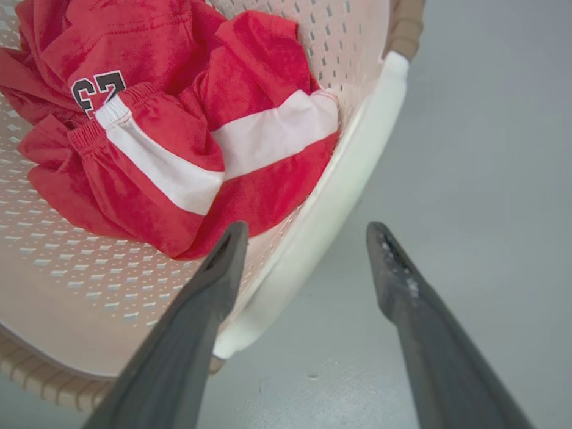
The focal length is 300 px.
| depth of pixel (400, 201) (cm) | 27.0 |
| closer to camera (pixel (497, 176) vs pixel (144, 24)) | pixel (144, 24) |
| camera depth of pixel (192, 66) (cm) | 23.3 |
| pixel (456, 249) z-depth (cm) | 26.3 |
